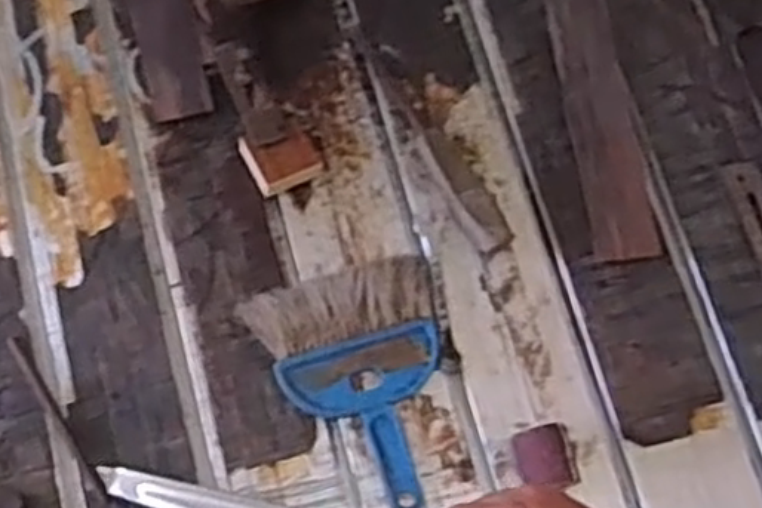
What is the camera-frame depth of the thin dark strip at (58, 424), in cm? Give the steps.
Opposite edges: (12, 336), (103, 497)
Actual size parallel to the image plane: about 13.8 cm
Apparent size = sqrt((103 - 12)^2 + (497 - 336)^2) = 185 px
Focal length: about 1010 px
Distance from the camera = focal length * actual size / apparent size = 1010 * 13.8 / 185 = 75.3 cm
